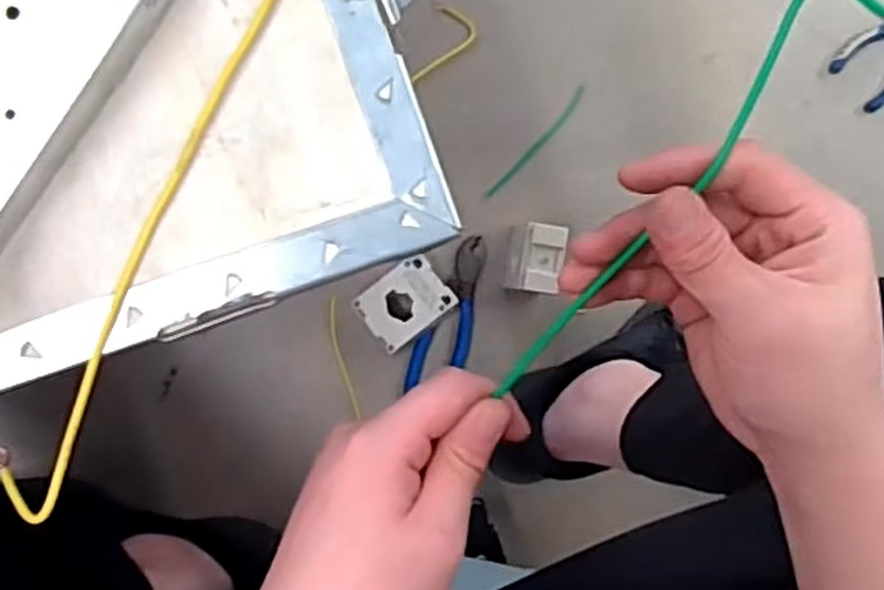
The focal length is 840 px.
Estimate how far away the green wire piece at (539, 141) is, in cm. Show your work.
Opposite edges: (584, 89), (487, 200)
Real span ≈ 14.3 cm
Apparent span = √((584 - 487)² + (200 - 89)²) = 147 px
Distance from the camera = focal length · real span / apparent span = 840 · 14.3 / 147 = 81.7 cm
